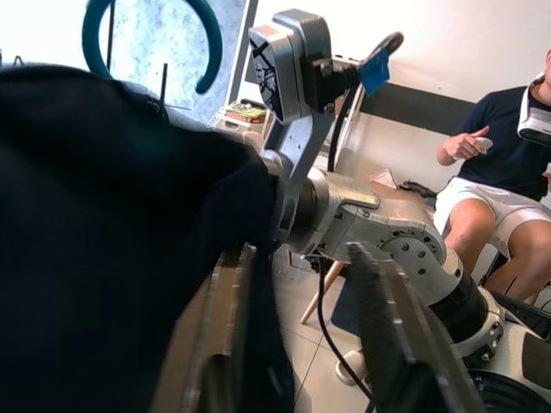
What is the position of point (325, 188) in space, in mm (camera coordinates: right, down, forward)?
(33, -12, 235)

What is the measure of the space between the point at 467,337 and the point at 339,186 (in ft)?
0.550

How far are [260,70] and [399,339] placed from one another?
152 millimetres

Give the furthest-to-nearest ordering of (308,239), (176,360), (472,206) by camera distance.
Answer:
(472,206) → (308,239) → (176,360)

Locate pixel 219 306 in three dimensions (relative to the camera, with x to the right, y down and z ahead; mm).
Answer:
(-12, 22, 75)

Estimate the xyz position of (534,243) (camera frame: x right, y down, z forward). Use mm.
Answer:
(704, 105, 950)

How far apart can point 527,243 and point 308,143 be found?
1.026 metres

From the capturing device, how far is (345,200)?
235mm

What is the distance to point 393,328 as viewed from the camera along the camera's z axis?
0.074 m

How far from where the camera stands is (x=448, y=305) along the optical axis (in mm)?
268

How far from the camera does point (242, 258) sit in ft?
0.308

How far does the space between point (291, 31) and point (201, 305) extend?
0.140 metres

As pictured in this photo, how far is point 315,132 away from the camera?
0.624 feet

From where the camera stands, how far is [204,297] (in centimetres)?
7.9

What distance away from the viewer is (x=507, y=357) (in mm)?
274

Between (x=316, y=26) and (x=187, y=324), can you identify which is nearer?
(x=187, y=324)

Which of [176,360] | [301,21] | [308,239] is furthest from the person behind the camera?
[308,239]

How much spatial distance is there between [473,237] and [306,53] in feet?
3.082

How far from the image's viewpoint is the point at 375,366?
8.0 cm

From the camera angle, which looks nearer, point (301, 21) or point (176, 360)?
point (176, 360)

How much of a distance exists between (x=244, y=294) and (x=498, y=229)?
3.654ft

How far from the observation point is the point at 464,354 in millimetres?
284

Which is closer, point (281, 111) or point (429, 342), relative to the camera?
point (429, 342)
